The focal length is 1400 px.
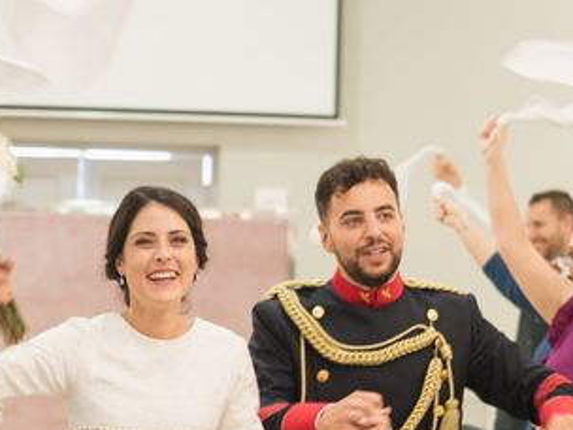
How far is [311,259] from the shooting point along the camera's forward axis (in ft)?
27.2

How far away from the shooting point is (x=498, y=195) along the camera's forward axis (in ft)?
14.7

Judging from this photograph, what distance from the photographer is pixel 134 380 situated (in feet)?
9.69

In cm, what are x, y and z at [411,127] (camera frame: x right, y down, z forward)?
(75, -53, 848)

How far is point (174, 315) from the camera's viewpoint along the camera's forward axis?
305 centimetres

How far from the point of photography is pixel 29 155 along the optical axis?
825 cm

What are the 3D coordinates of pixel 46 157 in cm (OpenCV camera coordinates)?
(-142, -34, 828)

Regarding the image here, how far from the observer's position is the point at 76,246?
279 inches

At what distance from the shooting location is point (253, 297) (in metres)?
7.19

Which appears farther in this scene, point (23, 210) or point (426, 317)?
point (23, 210)

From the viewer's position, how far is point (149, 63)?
26.5ft

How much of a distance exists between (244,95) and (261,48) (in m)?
0.29

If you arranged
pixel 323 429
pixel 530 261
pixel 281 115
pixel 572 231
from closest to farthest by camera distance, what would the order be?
pixel 323 429 < pixel 530 261 < pixel 572 231 < pixel 281 115

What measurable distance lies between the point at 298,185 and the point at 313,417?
17.9 ft

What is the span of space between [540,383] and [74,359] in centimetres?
108

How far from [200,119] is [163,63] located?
40cm

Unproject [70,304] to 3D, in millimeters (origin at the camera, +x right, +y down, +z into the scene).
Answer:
(-1094, 454, 7068)

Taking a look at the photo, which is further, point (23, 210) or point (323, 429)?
point (23, 210)

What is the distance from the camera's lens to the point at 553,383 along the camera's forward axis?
3.19 metres

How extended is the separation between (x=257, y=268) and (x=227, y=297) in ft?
0.70

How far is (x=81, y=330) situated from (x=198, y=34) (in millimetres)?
5256

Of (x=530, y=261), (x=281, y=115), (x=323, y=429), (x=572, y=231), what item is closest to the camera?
(x=323, y=429)
